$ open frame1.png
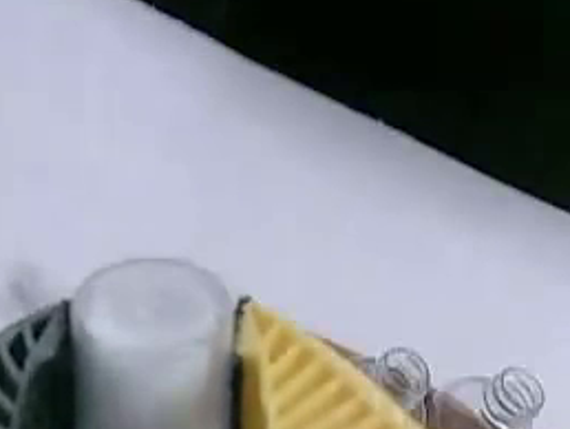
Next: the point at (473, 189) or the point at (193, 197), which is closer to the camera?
In the comparison between the point at (473, 189) and the point at (193, 197), the closer to the camera is the point at (193, 197).
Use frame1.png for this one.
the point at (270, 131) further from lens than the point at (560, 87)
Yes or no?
No
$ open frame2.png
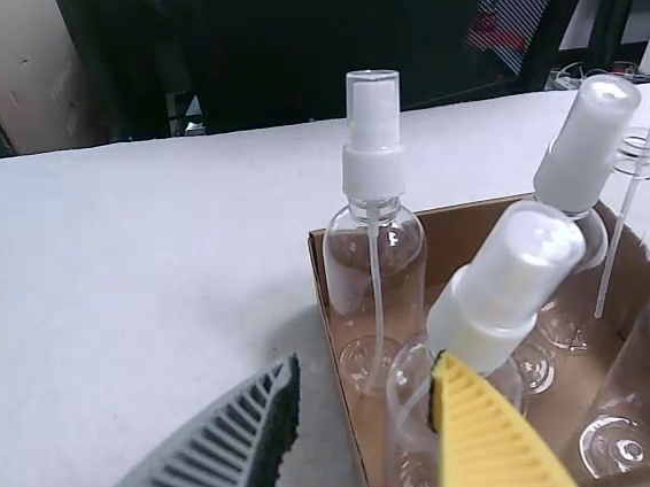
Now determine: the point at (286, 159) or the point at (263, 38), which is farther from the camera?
Seen from the camera, of the point at (286, 159) and the point at (263, 38) the further one is the point at (263, 38).
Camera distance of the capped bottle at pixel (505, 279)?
The capped bottle at pixel (505, 279) has a depth from the camera of 118 millimetres.
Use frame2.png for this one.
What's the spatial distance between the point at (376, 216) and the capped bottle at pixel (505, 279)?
Measured in 3D, the distance from the point at (376, 216) to the capped bottle at pixel (505, 279) is 86 millimetres.
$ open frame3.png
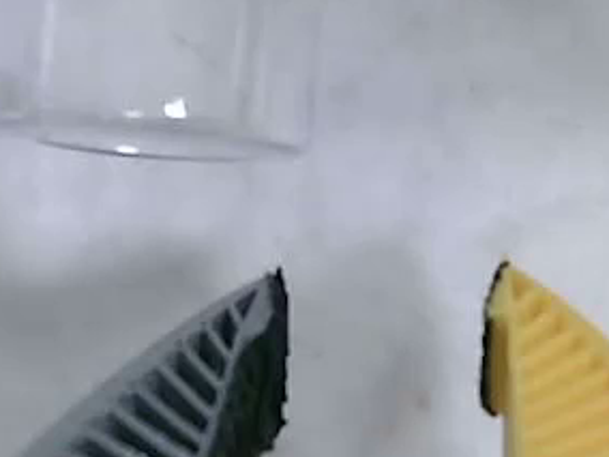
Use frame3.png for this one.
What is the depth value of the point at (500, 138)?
The point at (500, 138) appears at a camera distance of 179 millimetres.
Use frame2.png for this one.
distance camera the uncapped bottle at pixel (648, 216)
By my estimate, the uncapped bottle at pixel (648, 216) is 219 millimetres from the camera.
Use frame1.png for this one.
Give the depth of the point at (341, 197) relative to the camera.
From where the picture was taken, the point at (341, 197) is about 594 millimetres away.
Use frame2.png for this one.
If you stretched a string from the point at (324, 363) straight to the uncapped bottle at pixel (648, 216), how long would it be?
The vector from the point at (324, 363) to the uncapped bottle at pixel (648, 216) has a length of 170 millimetres.
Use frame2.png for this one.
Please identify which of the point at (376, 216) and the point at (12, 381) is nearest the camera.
For the point at (376, 216) versus the point at (12, 381), closer to the camera is the point at (376, 216).
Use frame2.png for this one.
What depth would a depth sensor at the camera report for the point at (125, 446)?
The point at (125, 446) has a depth from the camera of 252 millimetres.
